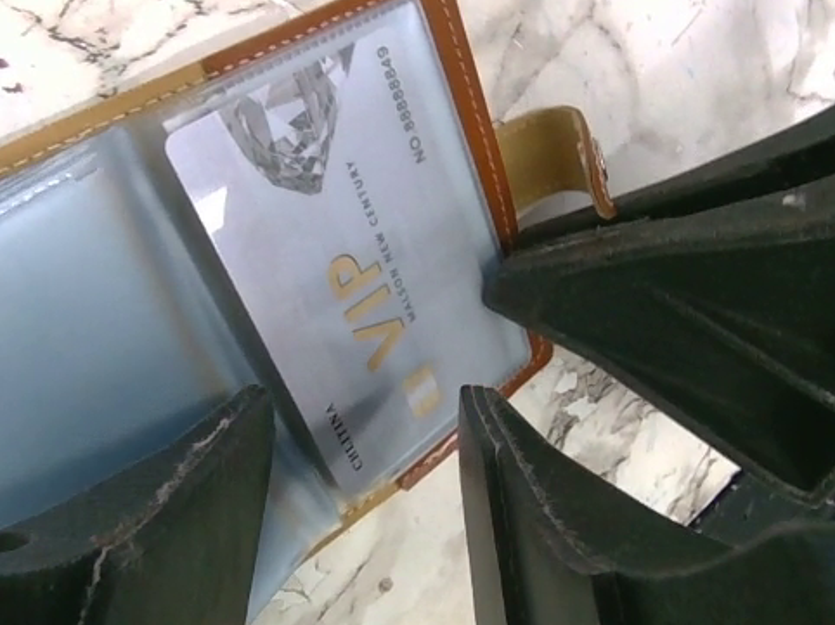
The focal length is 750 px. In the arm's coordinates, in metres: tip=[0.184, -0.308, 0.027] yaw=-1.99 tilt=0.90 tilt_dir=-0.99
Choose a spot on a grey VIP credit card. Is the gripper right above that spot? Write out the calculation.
Grey VIP credit card: pixel (354, 231)
Spot straight below the gripper: (340, 392)
Offset right in the picture ~ 0.003 m
Offset up in the picture ~ 0.033 m
Picture right, in the arm's axes = (cos(yaw), sin(yaw)) = (cos(-1.99), sin(-1.99)) = (-0.407, -0.913)
Picture up, in the arm's axes = (-sin(yaw), cos(yaw)) = (0.913, -0.407)
Move = offset right * picture right + offset up * picture up = 0.003 * (-0.407, -0.913) + 0.033 * (0.913, -0.407) = (0.029, -0.016) m
New position = tip + move = (0.184, -0.308) + (0.029, -0.016) = (0.213, -0.324) m
Length of the move = sqrt(0.029**2 + (-0.016)**2) = 0.033 m
Lined up (within 0.02 m)? 0.033 >= 0.02, so no
